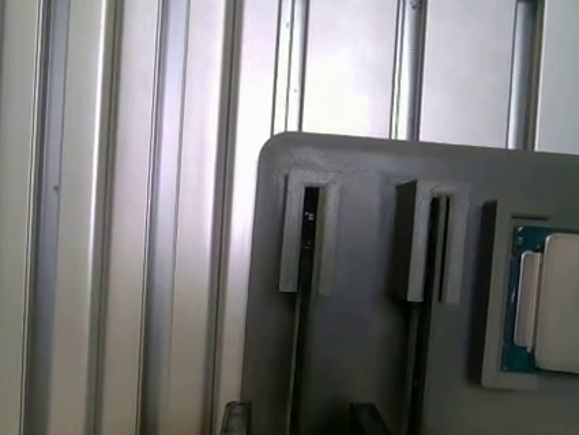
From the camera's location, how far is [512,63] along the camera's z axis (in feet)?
0.62

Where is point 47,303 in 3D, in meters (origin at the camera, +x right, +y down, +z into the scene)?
(-0.084, 0.030, 0.179)

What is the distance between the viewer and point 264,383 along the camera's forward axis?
0.17m

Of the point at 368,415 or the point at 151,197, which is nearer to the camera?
the point at 368,415

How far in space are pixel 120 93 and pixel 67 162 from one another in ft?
0.10

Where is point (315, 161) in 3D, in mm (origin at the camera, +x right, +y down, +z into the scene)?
(8, -18, 175)

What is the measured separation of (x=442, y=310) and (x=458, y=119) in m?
0.06

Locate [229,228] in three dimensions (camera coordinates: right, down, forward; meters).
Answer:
(-0.020, 0.004, 0.180)

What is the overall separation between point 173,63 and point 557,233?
135 millimetres

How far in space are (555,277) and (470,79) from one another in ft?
0.23

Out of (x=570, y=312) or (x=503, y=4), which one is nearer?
(x=570, y=312)

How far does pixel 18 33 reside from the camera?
7.11 inches

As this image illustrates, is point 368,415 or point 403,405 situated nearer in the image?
point 368,415

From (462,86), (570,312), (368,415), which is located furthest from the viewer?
(462,86)

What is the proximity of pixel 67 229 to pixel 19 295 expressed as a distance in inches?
1.10

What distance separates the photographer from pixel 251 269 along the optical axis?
0.17 meters

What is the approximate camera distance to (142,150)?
18.2cm

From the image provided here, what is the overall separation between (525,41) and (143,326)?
6.43 inches

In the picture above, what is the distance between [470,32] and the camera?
187 mm

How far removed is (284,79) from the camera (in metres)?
0.19

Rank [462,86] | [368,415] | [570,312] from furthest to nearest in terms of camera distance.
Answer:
1. [462,86]
2. [570,312]
3. [368,415]

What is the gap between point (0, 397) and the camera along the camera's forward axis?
6.85 inches

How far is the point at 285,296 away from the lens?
0.568 feet
